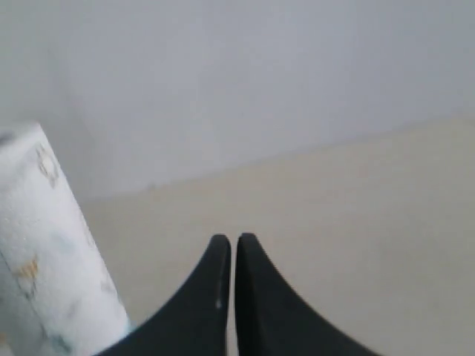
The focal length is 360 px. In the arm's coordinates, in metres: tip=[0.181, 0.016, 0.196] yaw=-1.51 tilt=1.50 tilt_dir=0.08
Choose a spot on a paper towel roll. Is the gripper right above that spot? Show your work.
Paper towel roll: pixel (61, 308)
Going straight down, the gripper lands: below the picture
Offset right in the picture: about -0.145 m
Offset up in the picture: about 0.096 m
Picture right, in the arm's axes = (cos(yaw), sin(yaw)) = (cos(-1.51), sin(-1.51)) = (0.061, -0.998)
Picture up, in the arm's axes = (-sin(yaw), cos(yaw)) = (0.998, 0.061)
Move = offset right * picture right + offset up * picture up = -0.145 * (0.061, -0.998) + 0.096 * (0.998, 0.061) = (0.087, 0.151) m
New position = tip + move = (0.181, 0.016) + (0.087, 0.151) = (0.268, 0.167) m
Distance to move = sqrt(0.087^2 + 0.151^2) = 0.174 m
Lined up (within 0.02 m)? 0.174 >= 0.02, so no
